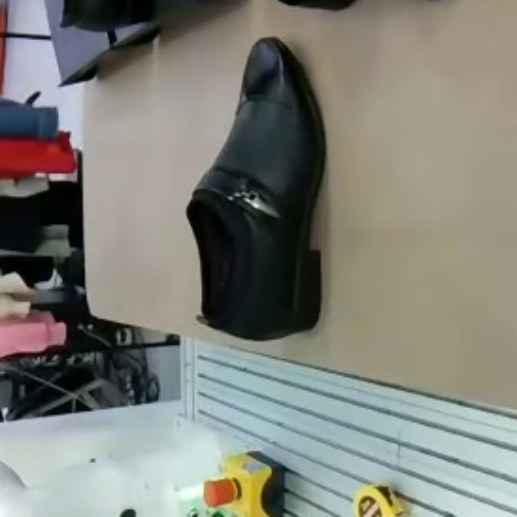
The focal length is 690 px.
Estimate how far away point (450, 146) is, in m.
0.466
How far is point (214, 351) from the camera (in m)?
1.061
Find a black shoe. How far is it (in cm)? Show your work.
Position in the image: (251, 206)
Endpoints: (199, 186), (318, 190)
Size in pixels = √((318 - 199)² + (190 - 186)²) = 119 px
Real size ≈ 10.2 cm
Distance from the camera = focal length × real size / size in pixels = 690 × 10.2 / 119 = 59.1 cm
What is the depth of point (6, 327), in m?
1.840
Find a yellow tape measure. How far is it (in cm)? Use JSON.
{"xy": [380, 508], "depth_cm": 73.9}
